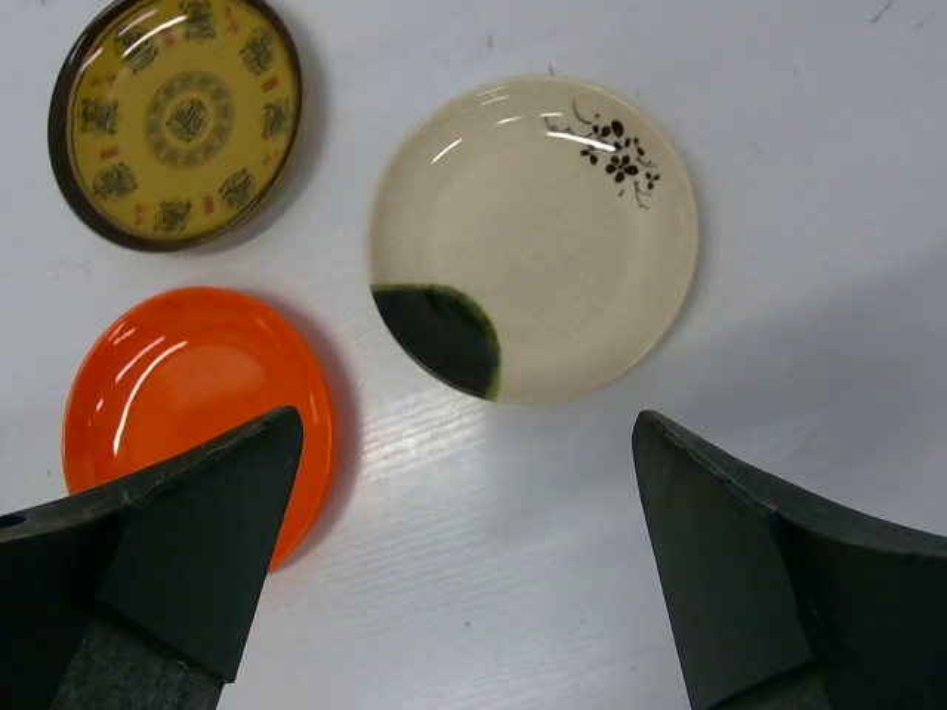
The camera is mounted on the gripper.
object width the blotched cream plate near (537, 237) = 152 mm
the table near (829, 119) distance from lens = 257 mm
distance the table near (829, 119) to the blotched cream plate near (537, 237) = 140 mm
